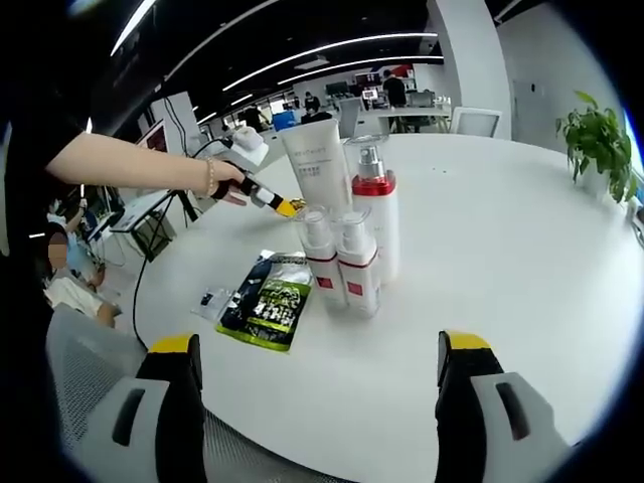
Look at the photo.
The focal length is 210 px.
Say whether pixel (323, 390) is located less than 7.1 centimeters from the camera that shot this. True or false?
false
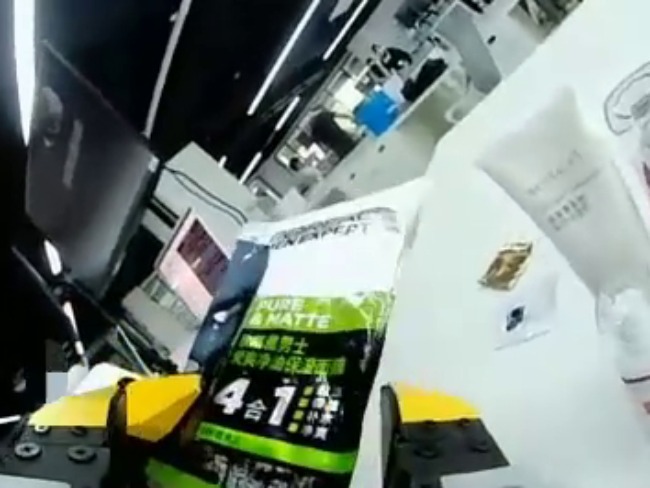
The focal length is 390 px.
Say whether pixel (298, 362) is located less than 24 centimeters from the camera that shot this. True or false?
true
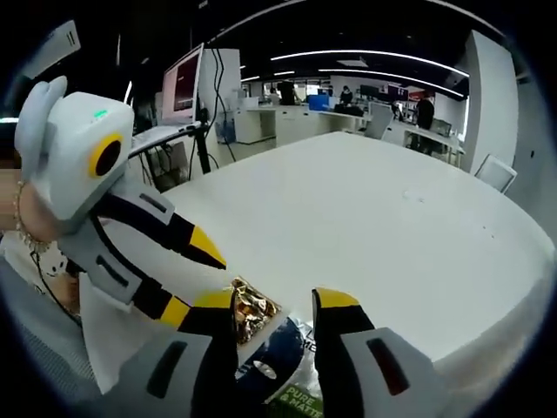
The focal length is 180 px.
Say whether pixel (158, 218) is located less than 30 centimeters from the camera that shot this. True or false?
true
